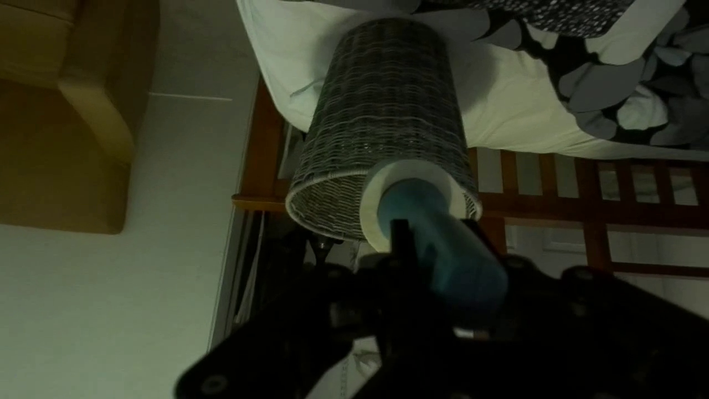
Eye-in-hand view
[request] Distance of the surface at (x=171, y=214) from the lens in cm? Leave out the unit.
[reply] 172
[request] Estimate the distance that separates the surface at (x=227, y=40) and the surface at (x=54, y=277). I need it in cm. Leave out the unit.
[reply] 124
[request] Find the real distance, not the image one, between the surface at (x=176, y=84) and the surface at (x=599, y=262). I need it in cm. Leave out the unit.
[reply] 188
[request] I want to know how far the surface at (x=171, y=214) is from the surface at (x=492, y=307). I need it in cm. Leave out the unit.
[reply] 181
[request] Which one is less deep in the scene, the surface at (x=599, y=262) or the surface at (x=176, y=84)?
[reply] surface at (x=599, y=262)
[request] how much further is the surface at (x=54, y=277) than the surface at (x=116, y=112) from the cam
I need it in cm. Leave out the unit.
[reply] 27
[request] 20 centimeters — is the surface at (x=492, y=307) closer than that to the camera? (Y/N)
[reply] Y
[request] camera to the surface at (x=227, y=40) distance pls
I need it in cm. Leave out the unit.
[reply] 190
